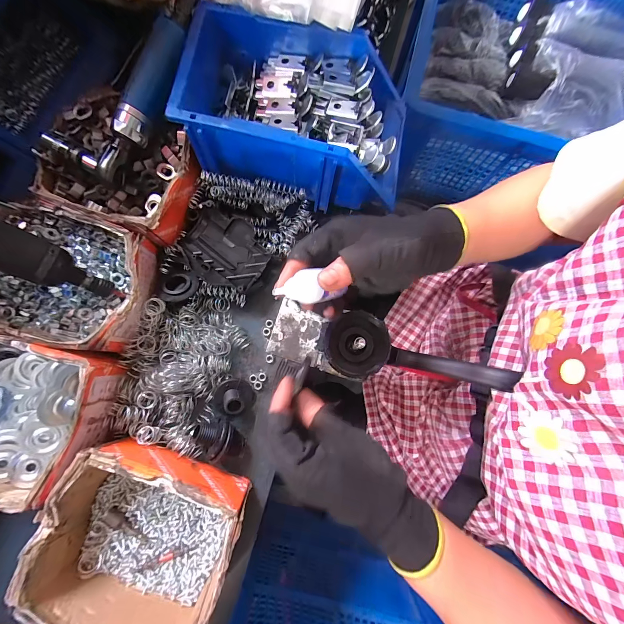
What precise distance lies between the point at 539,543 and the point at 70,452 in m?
0.38

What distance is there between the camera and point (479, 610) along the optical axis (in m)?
0.21

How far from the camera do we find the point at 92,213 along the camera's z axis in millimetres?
299

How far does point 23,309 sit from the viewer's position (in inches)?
12.42

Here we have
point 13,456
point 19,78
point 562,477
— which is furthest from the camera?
point 19,78

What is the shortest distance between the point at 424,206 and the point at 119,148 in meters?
0.68

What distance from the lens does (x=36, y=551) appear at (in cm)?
24.6

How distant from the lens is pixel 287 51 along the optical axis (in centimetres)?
32.3

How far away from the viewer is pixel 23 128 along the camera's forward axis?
0.34 meters

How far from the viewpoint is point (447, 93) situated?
0.68m

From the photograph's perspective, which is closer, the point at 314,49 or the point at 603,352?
the point at 603,352

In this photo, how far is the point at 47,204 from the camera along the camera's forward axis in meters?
0.30

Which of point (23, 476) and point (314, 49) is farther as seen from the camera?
point (314, 49)

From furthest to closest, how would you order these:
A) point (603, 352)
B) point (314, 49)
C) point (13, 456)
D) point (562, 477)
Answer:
1. point (314, 49)
2. point (13, 456)
3. point (562, 477)
4. point (603, 352)

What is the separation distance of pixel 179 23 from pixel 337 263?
31.8 centimetres

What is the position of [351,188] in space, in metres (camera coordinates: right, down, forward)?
(0.046, -0.146, 0.338)

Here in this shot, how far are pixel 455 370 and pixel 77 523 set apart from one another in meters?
0.40

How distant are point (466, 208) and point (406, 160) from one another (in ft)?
1.41

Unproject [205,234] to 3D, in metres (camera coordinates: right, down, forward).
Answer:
(-0.126, -0.092, 0.341)

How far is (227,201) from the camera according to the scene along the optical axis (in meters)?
0.36

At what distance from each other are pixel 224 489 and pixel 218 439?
0.05 m

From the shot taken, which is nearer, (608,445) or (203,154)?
(608,445)

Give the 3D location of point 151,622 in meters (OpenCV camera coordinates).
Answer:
(-0.150, 0.290, 0.269)
